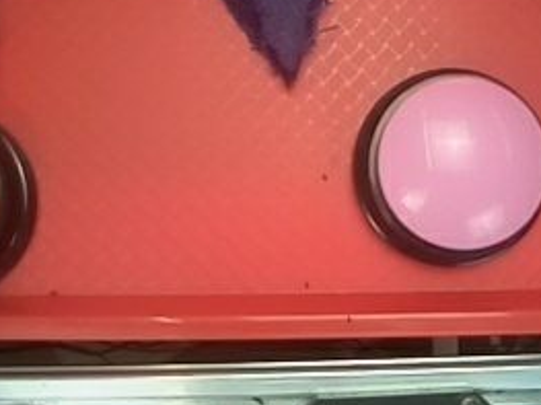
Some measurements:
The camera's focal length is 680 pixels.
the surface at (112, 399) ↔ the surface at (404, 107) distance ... 17.5 cm.
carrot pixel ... Not in frame.
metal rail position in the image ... (190, 393)
